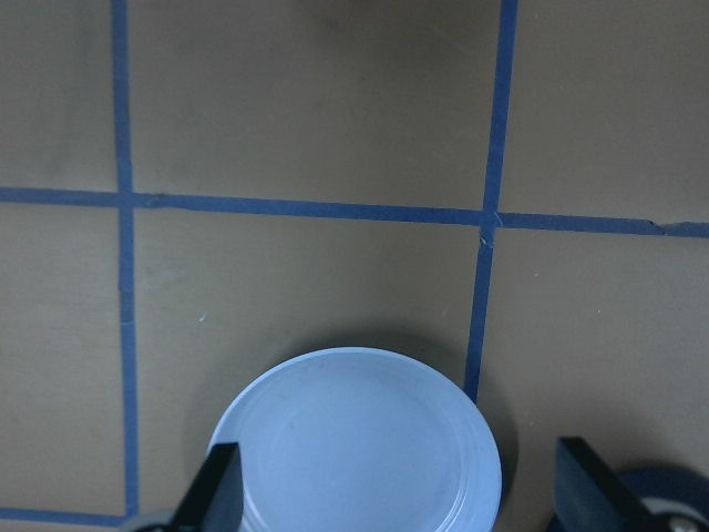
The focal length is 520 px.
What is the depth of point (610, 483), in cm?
11.9
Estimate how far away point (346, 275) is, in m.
0.343
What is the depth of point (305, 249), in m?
0.341
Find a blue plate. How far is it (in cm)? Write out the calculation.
Location: (355, 444)
Endpoints: (212, 440), (493, 440)
Size in pixels = 493 - 212 = 281 px
Actual size: about 18.7 cm
Distance = focal length * actual size / size in pixels = 520 * 18.7 / 281 = 34.6 cm
